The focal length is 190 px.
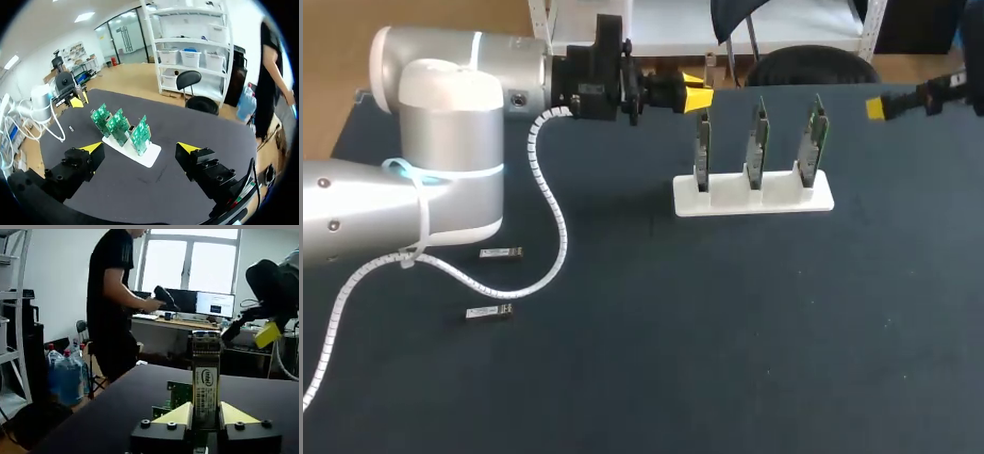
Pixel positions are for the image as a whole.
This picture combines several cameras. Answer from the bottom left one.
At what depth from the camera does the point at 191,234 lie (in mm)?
2914

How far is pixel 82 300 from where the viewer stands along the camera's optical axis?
2.632 metres

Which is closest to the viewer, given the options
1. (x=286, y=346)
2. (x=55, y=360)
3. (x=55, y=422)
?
(x=55, y=422)

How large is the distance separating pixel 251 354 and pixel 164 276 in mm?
1945

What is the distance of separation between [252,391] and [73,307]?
8.120 feet

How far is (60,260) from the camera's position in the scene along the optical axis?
207.1 centimetres

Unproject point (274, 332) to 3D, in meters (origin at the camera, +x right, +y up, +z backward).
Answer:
(0.174, 0.011, -0.231)

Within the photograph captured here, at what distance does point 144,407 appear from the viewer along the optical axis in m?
0.465

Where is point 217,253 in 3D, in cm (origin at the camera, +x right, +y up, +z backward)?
(105.9, 146.0, -281.1)

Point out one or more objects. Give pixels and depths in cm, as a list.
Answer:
- optical module (205, 378): 11.5 cm

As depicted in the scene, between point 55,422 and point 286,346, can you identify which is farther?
point 286,346

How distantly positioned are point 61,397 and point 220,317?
2335 mm

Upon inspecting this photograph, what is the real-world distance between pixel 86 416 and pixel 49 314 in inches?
82.43

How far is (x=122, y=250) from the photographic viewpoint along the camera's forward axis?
0.862 meters

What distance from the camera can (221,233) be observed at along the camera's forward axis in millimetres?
2708

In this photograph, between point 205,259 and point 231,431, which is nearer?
point 231,431

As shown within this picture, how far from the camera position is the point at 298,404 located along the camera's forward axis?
0.423 meters

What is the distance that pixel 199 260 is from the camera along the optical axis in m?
2.958
